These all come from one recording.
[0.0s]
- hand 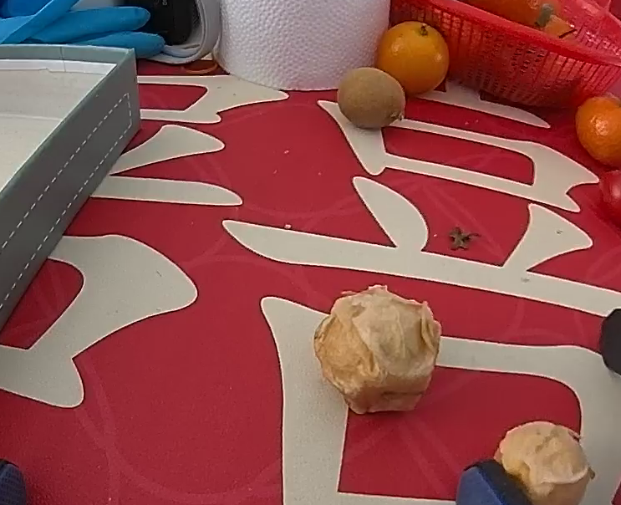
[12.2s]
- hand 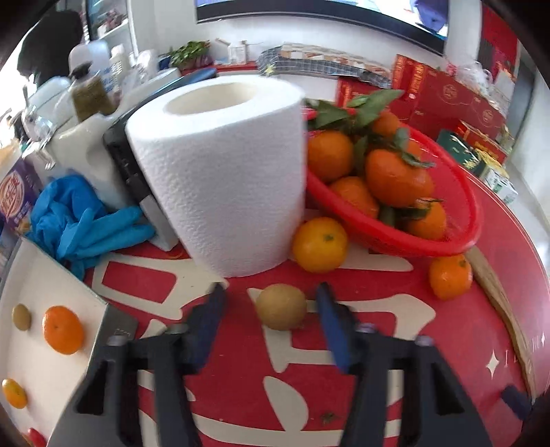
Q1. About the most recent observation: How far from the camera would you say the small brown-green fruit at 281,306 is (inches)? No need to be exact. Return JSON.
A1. {"result_in": 4}

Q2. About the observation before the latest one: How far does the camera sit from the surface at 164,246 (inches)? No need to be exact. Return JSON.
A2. {"result_in": 6}

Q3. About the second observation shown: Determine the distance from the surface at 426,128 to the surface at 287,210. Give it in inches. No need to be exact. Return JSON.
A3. {"result_in": 53}

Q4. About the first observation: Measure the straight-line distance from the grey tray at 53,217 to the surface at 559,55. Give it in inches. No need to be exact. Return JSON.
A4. {"result_in": 9}

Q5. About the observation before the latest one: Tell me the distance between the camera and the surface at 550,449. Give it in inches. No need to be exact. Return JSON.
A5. {"result_in": 4}

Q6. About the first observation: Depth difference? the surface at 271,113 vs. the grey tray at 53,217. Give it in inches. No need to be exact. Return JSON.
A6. {"result_in": 3}

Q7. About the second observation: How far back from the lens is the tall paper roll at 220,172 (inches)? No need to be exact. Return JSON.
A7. {"result_in": 3}

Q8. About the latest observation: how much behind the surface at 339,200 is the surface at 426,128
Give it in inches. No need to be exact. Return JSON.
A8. {"result_in": 31}

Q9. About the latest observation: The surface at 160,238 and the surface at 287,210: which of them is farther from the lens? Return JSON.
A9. {"result": "surface at 160,238"}

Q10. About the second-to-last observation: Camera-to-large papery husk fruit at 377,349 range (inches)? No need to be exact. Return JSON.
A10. {"result_in": 4}

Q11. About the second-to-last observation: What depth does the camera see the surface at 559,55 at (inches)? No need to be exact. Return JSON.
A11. {"result_in": 8}

